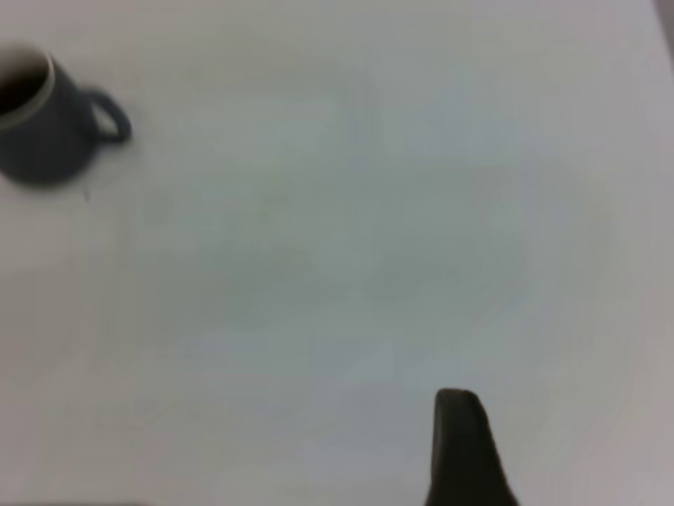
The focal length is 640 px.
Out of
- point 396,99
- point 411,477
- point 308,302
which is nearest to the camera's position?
point 411,477

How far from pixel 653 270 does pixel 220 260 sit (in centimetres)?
33.2

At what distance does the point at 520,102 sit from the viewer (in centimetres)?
55.3

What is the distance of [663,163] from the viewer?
527mm

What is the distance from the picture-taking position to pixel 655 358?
46.5 centimetres

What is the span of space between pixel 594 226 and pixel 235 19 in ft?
1.200

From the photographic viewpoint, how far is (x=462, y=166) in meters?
0.531

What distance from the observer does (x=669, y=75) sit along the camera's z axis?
56.1cm

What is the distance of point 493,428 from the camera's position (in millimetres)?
446

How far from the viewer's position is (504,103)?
55.4 cm

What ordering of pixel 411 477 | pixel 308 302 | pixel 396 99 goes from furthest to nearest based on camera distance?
pixel 396 99 > pixel 308 302 > pixel 411 477

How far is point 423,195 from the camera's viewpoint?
52.2 centimetres

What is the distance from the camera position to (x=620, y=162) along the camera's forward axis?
529 millimetres

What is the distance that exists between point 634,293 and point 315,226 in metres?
0.247

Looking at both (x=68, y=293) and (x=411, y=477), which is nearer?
(x=411, y=477)

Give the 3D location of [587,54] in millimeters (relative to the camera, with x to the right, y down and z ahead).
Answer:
(226, -180, 571)

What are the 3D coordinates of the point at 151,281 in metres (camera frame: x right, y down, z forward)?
(-0.140, 0.018, 0.499)

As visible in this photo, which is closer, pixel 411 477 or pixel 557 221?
pixel 411 477

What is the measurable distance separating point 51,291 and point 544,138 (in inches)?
16.38

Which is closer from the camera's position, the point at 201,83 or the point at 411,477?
the point at 411,477

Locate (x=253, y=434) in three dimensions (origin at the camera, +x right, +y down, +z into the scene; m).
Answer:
(-0.055, 0.123, 0.450)

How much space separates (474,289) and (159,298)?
241mm

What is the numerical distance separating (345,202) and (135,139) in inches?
7.47
